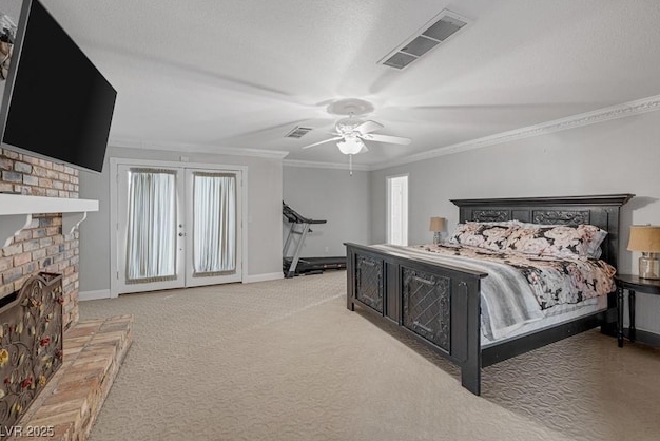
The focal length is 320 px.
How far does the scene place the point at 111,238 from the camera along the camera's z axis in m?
4.82

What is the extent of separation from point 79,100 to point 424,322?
304 cm

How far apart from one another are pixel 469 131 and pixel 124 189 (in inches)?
203

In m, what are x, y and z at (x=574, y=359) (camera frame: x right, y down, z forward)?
(2.19, 1.24, 2.84)

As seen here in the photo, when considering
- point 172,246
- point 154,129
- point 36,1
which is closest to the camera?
point 36,1

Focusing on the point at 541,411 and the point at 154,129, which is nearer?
the point at 541,411

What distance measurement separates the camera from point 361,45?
80.8 inches

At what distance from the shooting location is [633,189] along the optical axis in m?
3.29

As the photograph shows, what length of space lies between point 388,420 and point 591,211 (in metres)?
3.29

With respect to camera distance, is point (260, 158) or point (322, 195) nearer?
point (260, 158)

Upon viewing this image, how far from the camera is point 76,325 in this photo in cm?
291

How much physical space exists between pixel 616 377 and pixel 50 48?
4.31 meters

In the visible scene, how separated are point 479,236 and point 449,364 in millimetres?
2070

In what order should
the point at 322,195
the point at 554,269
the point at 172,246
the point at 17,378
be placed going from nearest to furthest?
the point at 17,378 → the point at 554,269 → the point at 172,246 → the point at 322,195

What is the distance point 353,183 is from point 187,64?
5.58 meters

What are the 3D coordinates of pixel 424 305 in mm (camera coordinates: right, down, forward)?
(851, 764, 2868)

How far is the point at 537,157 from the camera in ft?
13.7

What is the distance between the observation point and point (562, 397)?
2255 millimetres

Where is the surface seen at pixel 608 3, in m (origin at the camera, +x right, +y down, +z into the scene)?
(1.47, -1.15, 1.66)

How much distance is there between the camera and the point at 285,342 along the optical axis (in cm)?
322

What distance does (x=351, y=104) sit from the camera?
3.15 metres

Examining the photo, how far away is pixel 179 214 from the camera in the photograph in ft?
17.2

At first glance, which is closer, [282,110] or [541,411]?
[541,411]
